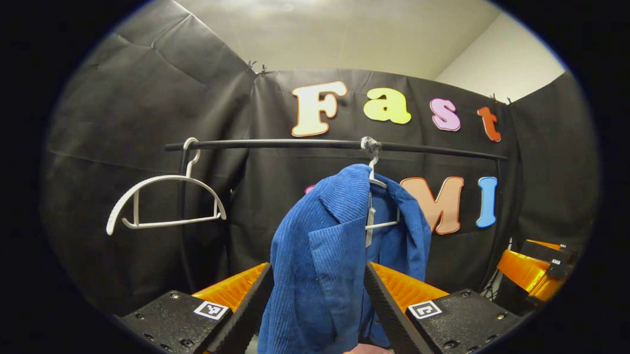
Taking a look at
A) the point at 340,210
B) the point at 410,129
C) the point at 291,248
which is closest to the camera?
the point at 291,248

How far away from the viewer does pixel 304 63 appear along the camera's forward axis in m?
1.642

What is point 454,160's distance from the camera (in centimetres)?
68.5

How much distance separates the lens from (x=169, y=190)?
42.1 cm

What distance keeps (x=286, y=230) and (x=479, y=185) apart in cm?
94.9

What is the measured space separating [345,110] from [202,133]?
58.9 cm

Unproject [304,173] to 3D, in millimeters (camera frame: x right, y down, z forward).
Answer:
(-43, -16, 747)

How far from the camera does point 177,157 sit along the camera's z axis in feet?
1.489

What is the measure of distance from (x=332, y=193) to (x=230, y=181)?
581mm

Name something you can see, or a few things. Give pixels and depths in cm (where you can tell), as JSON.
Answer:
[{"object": "black rail", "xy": [332, 144], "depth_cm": 33.2}, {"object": "empty white hanger", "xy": [165, 203]}]

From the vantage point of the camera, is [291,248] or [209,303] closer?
[209,303]

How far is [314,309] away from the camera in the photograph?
168 millimetres

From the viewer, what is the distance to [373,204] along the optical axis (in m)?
0.340

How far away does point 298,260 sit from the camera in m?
0.179

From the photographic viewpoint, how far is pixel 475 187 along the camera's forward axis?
65.7 centimetres

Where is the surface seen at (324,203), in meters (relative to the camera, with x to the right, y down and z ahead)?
(0.010, 0.034, 0.207)

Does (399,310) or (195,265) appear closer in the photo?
(399,310)

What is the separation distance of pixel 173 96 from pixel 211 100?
0.614ft
